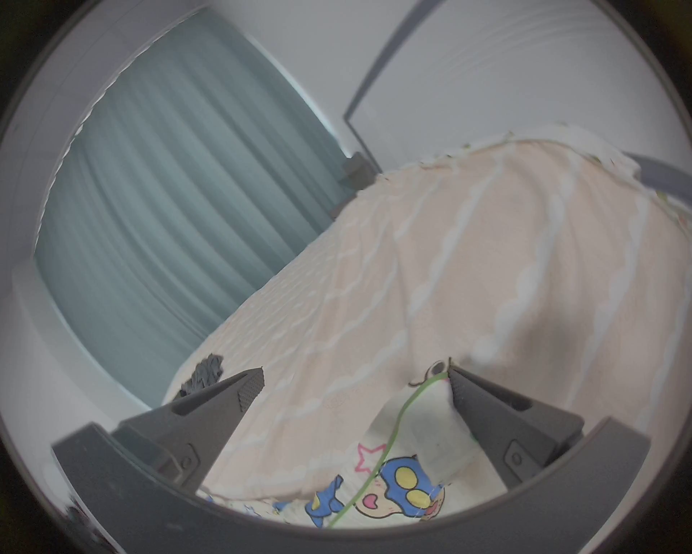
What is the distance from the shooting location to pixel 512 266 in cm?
10.3

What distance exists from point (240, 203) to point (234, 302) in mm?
710

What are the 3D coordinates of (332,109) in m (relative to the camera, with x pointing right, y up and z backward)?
(-0.073, 0.940, -0.830)

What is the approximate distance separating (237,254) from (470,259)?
135.1cm

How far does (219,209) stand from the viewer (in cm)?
104.7

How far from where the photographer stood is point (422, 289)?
0.560ft

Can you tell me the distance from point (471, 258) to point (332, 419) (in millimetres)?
202

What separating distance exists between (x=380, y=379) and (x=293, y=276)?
23.65 inches

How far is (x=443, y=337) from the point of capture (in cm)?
13.9

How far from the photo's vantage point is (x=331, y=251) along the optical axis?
0.55 meters

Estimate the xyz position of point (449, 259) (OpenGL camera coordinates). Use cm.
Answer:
(9.0, 1.5, -15.0)

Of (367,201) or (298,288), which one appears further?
(298,288)

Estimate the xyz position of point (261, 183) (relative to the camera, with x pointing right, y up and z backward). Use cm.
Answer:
(-55.0, 61.1, -107.7)

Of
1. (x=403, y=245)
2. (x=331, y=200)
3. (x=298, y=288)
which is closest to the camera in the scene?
(x=403, y=245)

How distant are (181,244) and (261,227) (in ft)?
1.99

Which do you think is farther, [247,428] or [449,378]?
[247,428]

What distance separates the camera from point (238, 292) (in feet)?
4.12

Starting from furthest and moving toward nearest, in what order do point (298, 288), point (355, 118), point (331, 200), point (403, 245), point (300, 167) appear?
1. point (331, 200)
2. point (300, 167)
3. point (355, 118)
4. point (298, 288)
5. point (403, 245)

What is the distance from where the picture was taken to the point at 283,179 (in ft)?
3.74

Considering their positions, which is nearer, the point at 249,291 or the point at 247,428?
the point at 247,428

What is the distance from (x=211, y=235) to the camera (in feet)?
3.54

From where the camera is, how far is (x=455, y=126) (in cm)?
37.7

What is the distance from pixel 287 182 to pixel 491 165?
1.27 meters
